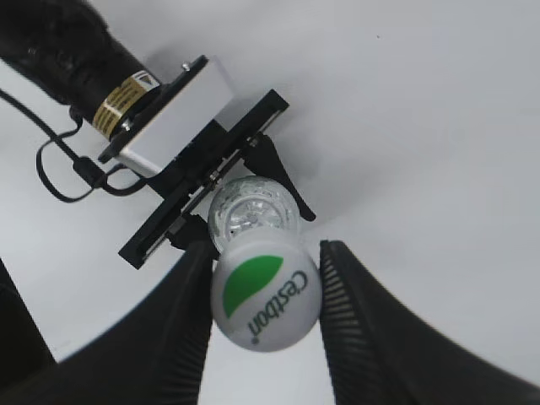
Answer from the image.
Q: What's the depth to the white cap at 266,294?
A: roughly 10.8 centimetres
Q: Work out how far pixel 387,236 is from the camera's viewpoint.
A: roughly 35.9 centimetres
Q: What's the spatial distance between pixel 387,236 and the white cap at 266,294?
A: roughly 27.1 centimetres
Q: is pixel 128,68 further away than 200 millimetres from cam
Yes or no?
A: yes
